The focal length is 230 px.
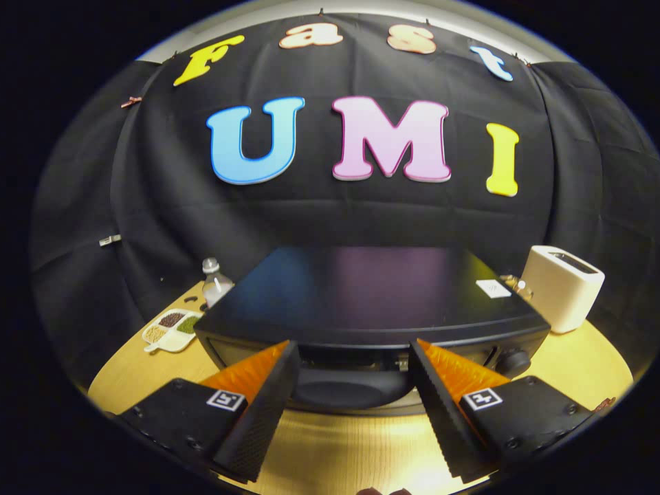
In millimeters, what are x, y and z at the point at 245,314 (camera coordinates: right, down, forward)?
(-74, 64, 176)

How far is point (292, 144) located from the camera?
587 mm

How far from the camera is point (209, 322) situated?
6.47 inches

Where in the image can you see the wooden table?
[348,454]

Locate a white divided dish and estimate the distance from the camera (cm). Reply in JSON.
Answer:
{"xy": [172, 328], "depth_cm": 38.5}

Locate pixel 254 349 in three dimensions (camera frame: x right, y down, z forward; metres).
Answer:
(-0.060, 0.088, 0.149)

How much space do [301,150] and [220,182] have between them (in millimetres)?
271

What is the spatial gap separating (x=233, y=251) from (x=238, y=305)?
1.755 ft

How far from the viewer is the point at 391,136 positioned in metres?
0.566

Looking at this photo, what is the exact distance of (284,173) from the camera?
2.015 ft

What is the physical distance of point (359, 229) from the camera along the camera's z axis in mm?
648

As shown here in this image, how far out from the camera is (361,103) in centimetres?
53.9

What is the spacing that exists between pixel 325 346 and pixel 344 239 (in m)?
0.531

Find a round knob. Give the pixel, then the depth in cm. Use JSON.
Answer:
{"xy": [513, 359], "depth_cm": 12.1}

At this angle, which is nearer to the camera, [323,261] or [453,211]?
[323,261]

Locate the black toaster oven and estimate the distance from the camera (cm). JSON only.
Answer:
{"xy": [361, 295], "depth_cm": 19.8}

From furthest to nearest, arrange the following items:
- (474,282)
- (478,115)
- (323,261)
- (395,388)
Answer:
(478,115)
(323,261)
(474,282)
(395,388)

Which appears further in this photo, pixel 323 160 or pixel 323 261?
pixel 323 160

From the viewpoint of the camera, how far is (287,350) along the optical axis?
125 millimetres

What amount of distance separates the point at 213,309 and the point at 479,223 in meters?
0.751

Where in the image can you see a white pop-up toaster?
(564, 284)

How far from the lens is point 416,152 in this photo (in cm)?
57.4

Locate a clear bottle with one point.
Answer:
(214, 278)
